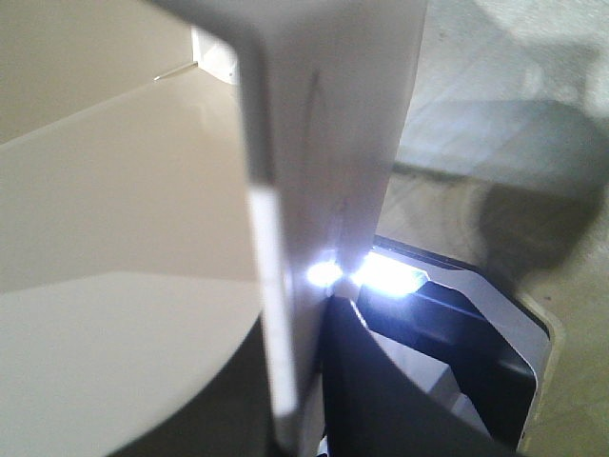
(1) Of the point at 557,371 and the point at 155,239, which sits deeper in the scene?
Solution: point at 557,371
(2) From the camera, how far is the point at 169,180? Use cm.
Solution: 35
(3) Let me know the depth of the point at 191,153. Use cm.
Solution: 38
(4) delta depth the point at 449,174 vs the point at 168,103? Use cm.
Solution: 33
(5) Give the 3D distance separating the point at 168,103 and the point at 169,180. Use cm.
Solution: 12
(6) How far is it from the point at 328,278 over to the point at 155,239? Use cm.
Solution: 20
